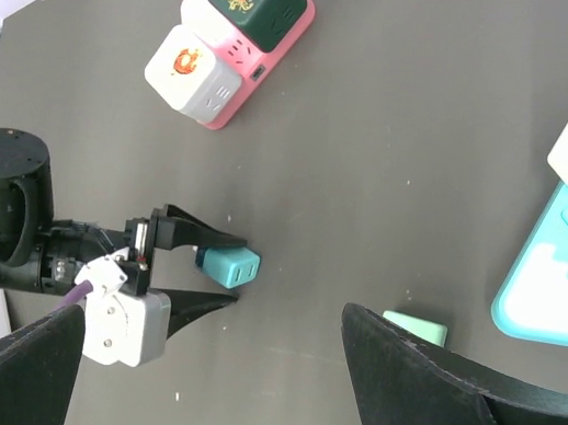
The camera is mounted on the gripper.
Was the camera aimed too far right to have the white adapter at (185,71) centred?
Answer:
yes
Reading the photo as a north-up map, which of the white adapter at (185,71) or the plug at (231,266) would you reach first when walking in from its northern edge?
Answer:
the white adapter
